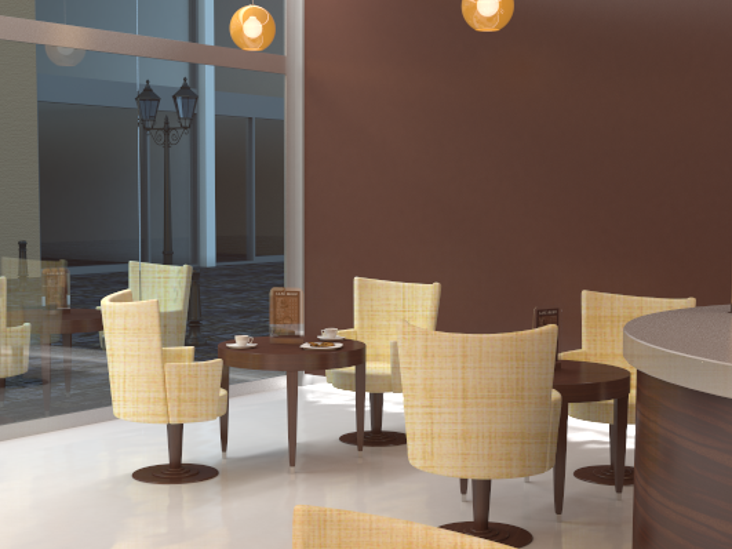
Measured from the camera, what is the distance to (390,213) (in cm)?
933

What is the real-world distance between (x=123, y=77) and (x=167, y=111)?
45cm

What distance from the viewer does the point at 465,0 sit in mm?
6887

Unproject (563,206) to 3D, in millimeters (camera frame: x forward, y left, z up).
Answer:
(8356, -1351, 467)

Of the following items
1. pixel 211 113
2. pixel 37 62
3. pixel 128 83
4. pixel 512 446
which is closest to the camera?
pixel 512 446

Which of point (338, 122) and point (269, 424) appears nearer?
point (269, 424)

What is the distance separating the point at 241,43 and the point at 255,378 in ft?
9.30

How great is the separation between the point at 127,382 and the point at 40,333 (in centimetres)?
167

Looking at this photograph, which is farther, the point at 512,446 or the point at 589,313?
the point at 589,313

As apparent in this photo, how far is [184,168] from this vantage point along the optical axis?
8.90 metres

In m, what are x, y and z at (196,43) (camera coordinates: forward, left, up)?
(8.93, 1.23, 1.67)

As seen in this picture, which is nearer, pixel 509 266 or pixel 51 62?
pixel 51 62

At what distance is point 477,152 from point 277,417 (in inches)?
93.3

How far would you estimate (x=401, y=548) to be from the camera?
7.09 ft

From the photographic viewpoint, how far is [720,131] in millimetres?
7462

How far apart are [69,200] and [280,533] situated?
3335 millimetres

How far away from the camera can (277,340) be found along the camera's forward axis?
286 inches

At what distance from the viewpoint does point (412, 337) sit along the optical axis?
5313 millimetres

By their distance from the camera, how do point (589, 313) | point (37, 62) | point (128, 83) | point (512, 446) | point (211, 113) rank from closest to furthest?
point (512, 446), point (589, 313), point (37, 62), point (128, 83), point (211, 113)

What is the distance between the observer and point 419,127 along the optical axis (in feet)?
29.9

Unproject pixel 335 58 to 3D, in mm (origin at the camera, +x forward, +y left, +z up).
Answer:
(9585, 235, 1681)

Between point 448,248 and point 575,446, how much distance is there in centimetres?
201

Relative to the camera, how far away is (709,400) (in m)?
3.64
